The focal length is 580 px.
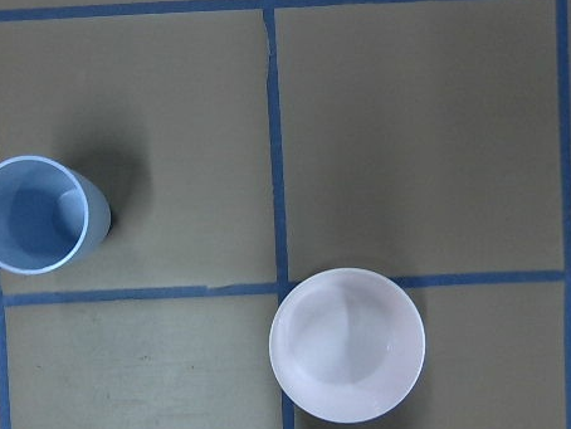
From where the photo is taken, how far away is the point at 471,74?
492mm

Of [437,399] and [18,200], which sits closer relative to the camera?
[18,200]

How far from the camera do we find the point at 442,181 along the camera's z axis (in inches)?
19.26

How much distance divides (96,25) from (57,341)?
261 mm

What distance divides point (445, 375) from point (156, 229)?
269 millimetres

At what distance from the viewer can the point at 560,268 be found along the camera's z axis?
1.615 feet

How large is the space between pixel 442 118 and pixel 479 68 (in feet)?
0.17

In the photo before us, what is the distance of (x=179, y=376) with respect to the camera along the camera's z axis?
18.69 inches

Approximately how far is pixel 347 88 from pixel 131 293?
245 mm

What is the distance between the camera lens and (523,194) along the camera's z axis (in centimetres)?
49.2

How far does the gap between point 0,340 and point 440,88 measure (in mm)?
418

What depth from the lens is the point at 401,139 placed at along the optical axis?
1.602 ft

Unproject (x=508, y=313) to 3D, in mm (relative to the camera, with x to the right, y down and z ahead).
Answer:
(185, 83, 489)

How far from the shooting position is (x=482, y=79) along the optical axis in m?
0.49

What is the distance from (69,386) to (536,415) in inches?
15.36

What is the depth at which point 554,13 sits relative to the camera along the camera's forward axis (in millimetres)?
496

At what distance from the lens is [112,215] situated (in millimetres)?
476

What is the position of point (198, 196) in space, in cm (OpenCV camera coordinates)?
(-7.2, -1.4, 47.9)

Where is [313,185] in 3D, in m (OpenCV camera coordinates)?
(0.023, -0.024, 0.484)

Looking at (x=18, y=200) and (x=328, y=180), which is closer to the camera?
(x=18, y=200)

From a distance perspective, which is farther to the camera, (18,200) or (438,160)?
(438,160)
